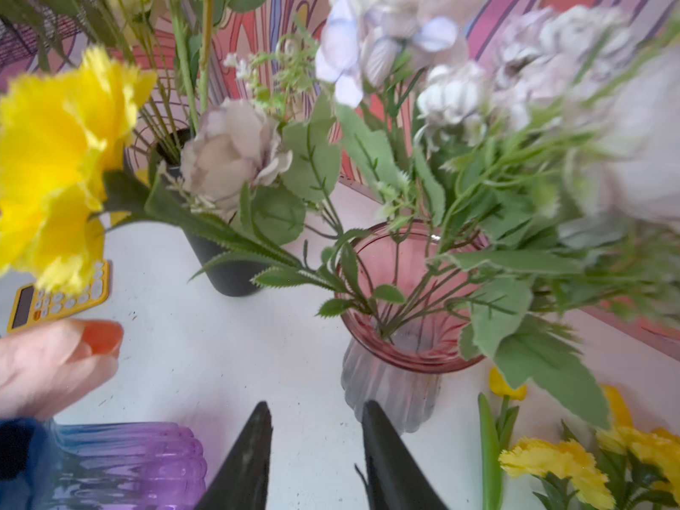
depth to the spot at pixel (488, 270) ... 5.1 inches
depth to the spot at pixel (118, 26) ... 9.9 inches
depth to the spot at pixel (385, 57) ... 5.5 inches
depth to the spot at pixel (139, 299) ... 16.8 inches
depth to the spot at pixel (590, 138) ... 3.5 inches
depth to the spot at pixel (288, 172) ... 6.4 inches
